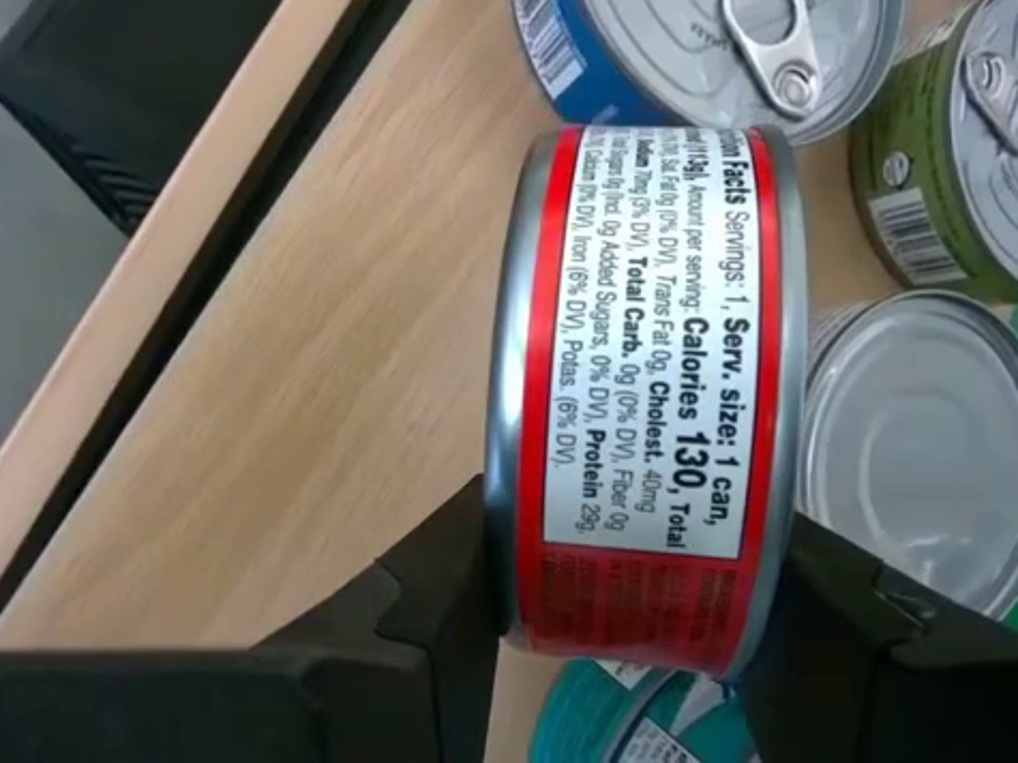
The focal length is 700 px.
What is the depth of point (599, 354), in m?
0.073
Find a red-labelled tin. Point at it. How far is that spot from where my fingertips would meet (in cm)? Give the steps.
Where the fingertips would meet: pixel (610, 504), depth ≈ 11.0 cm
Red-labelled tin: pixel (648, 389), depth ≈ 7.2 cm
Forward = object depth - fingertip depth = 7.2 - 11.0 = -3.8 cm
Right of the fingertips ≈ 0.0 cm
Down from the fingertips ≈ -1.8 cm
Total distance = √(forward² + right² + down²) = √((-3.8)² + 0.0² + (-1.8)²) = 4.2 cm
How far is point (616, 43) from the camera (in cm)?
13.1
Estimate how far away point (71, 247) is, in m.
0.935
